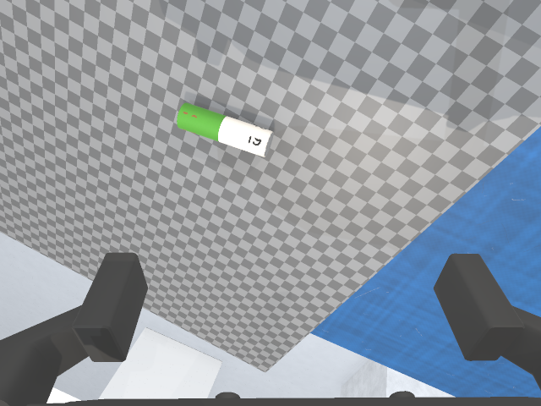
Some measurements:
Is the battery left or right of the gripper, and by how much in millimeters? 30 to the left
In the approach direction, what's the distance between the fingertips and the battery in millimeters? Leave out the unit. 86
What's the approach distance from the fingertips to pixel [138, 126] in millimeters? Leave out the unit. 118
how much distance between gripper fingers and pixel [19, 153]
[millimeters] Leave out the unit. 247
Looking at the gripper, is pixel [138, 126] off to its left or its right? left
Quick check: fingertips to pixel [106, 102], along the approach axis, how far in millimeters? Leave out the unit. 123
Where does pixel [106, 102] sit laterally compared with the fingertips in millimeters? 104 to the left
